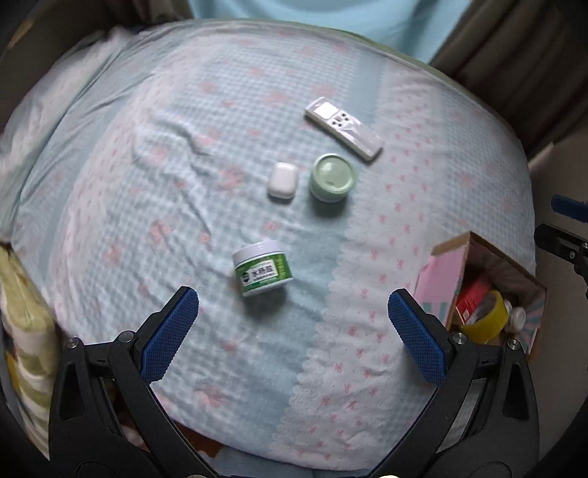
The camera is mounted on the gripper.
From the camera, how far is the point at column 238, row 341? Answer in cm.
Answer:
28.7
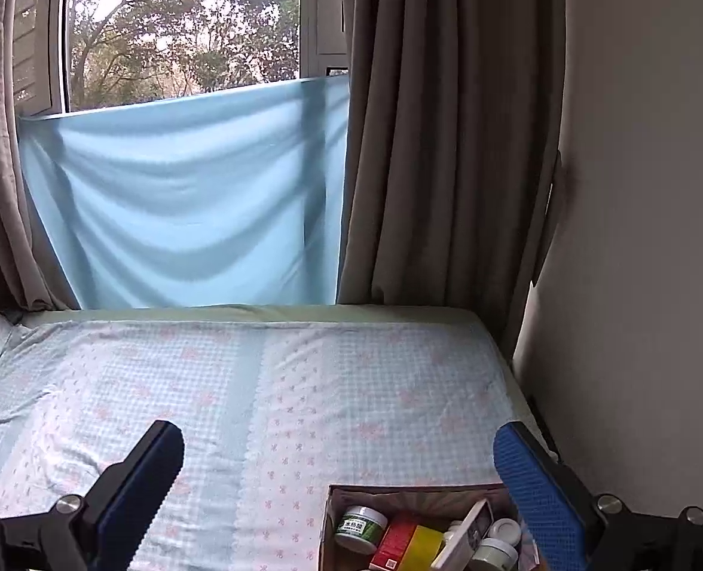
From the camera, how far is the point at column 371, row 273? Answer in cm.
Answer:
105.0
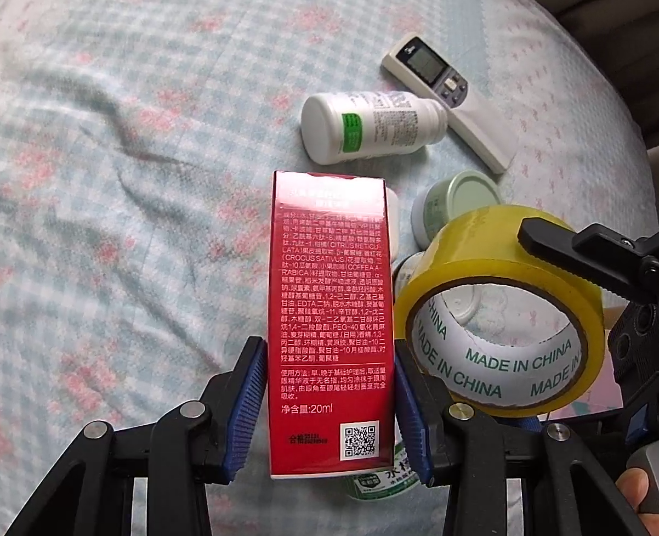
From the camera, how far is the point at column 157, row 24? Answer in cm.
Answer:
19.4
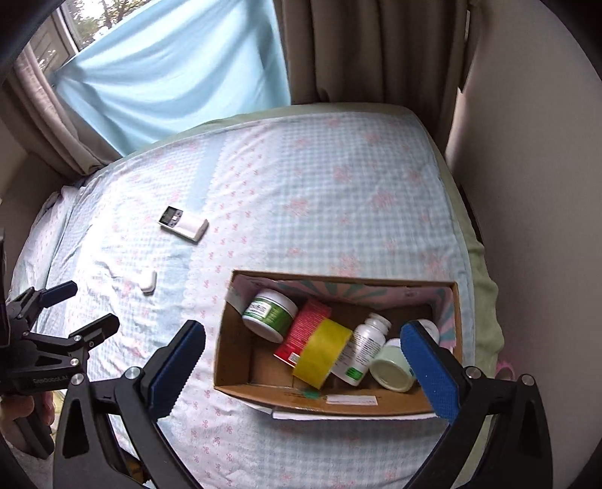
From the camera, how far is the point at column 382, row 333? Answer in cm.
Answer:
30.5
